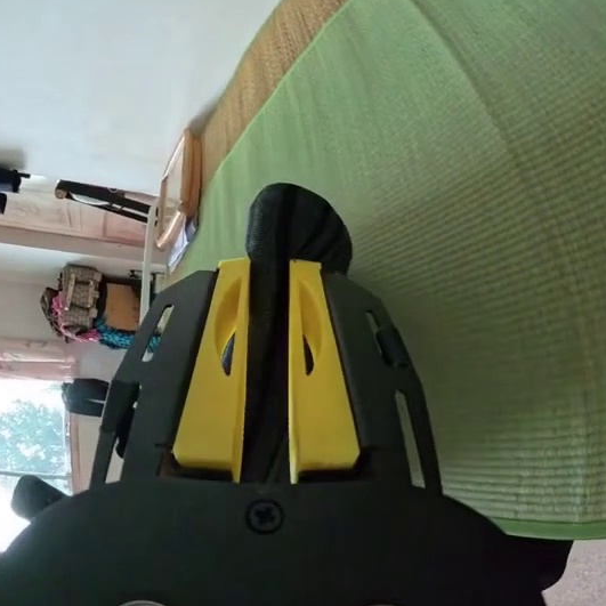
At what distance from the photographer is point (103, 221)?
198.9 cm

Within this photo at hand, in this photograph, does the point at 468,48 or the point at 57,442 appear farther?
the point at 57,442

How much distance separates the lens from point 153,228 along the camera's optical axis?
4.689ft

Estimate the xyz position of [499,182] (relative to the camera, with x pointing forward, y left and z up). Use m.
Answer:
(0.267, -0.192, 0.111)

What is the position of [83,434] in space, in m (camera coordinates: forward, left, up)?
(2.952, 2.402, -1.537)

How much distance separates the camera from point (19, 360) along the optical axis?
2643 millimetres

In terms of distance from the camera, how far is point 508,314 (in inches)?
10.20

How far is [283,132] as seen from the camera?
2.028ft

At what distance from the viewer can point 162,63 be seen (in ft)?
2.664

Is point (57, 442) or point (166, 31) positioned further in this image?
point (57, 442)

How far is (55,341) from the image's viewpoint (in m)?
2.922

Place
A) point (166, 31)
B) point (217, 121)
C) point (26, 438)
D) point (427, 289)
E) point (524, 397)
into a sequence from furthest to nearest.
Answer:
point (26, 438) → point (217, 121) → point (166, 31) → point (427, 289) → point (524, 397)

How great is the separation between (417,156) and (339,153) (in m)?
0.158

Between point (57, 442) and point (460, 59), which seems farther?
point (57, 442)

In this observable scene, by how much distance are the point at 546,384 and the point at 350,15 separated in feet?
2.077

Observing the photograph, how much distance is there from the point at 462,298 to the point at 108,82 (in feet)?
4.100

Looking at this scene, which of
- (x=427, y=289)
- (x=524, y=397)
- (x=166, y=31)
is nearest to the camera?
(x=524, y=397)

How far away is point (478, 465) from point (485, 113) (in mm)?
346

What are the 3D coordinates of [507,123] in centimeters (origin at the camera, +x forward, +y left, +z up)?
(25.5, -20.8, 17.0)

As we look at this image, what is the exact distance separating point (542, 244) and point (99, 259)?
2966 millimetres

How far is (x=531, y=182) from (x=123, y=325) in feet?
10.580

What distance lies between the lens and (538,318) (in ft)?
0.772

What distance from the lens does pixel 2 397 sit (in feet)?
8.500
